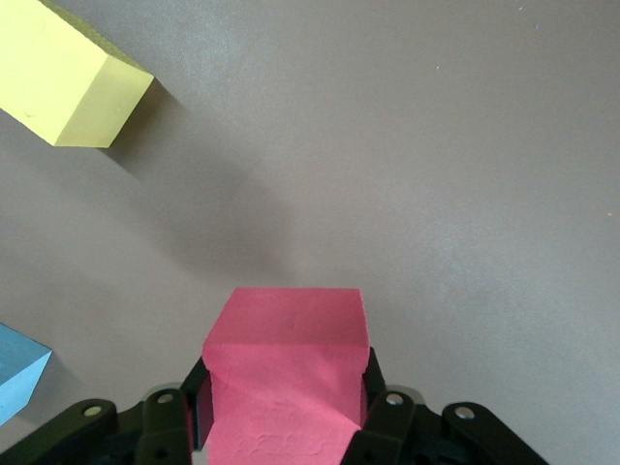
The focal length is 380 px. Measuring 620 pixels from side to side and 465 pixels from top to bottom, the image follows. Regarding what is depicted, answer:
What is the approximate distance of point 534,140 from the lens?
0.267 metres

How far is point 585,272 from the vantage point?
28.8 cm

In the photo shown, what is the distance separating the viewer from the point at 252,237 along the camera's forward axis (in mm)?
284

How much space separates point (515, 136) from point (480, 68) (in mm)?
54

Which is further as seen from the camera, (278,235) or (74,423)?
(278,235)

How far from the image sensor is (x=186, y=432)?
93 mm

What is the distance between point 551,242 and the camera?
283 mm

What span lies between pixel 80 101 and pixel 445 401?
13.35 inches

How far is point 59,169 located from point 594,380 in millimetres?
453

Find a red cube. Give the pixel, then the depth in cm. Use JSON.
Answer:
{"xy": [286, 372], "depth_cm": 13.3}

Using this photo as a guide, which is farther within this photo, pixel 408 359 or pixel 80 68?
pixel 408 359

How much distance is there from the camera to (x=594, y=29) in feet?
0.825

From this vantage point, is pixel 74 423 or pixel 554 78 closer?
pixel 74 423

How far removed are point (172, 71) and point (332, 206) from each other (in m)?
0.147

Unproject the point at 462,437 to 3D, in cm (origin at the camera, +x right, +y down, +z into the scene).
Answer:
(3.9, 5.3, 9.8)

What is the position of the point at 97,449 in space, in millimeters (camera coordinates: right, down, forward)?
(-59, 58, 101)

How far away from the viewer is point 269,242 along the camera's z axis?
0.935ft

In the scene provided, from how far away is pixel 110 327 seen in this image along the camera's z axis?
0.988 feet
